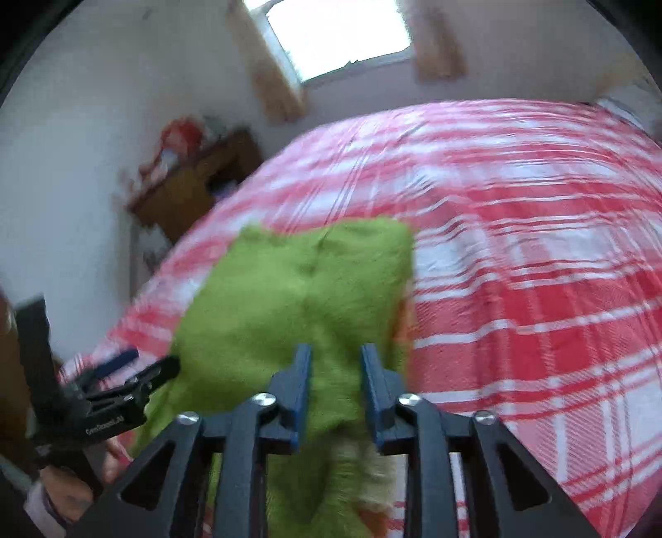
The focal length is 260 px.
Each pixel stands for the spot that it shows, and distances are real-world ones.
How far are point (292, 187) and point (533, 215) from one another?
1.379 ft

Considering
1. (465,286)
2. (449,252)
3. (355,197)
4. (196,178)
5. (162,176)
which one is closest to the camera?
(465,286)

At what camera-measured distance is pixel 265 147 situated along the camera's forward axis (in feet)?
6.536

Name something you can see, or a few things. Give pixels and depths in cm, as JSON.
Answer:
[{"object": "garment", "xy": [298, 289], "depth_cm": 16.9}]

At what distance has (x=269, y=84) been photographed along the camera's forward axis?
1486mm

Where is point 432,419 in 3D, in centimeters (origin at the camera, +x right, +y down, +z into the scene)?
(3.0, 4.0, 6.4)

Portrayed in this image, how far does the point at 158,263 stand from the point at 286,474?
6.428ft

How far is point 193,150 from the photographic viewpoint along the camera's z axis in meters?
1.682

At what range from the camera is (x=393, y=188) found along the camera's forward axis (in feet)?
1.061

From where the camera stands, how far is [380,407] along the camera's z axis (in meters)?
0.073

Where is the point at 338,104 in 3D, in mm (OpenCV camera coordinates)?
(43, -1402, 1610)

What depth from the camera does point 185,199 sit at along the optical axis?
54.30 inches

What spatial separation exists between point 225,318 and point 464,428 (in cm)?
15.9

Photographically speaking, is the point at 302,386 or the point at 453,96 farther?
the point at 453,96

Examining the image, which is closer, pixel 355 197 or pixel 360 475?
pixel 360 475

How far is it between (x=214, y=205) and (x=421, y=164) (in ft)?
5.412

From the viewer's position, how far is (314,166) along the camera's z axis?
1.782 ft

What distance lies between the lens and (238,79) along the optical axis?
1528mm
